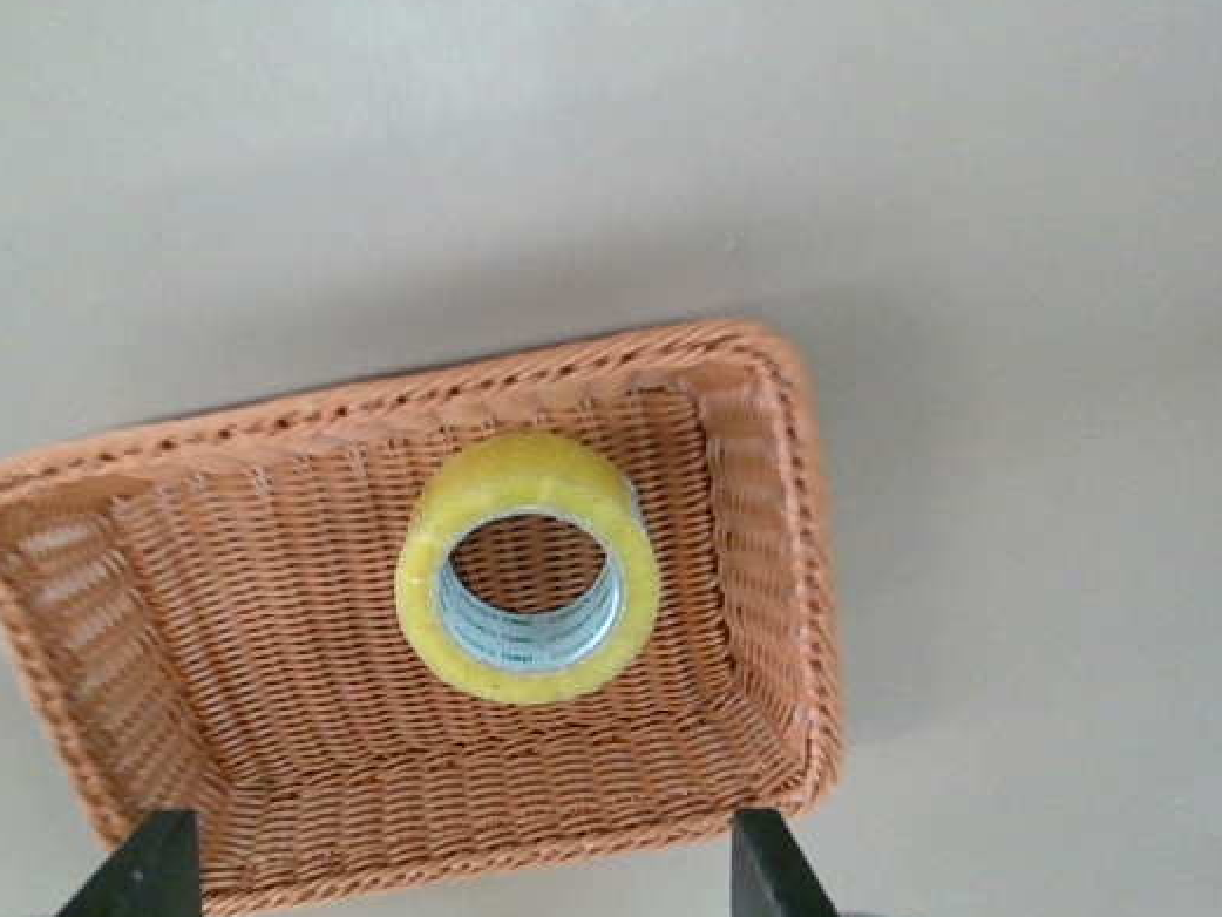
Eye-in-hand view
Operator: What's the distance between the tape near (496, 653) and the brown basket near (181, 575)?
a. 310 mm
b. 629 mm
c. 153 mm
d. 75 mm
Robot: c.
Operator: How much jaw opening does the tape require?
a. 155 mm
b. 103 mm
c. 234 mm
d. 68 mm
Robot: b.
Operator: Longest side of the brown basket — how long?
a. 175 mm
b. 334 mm
Robot: b.
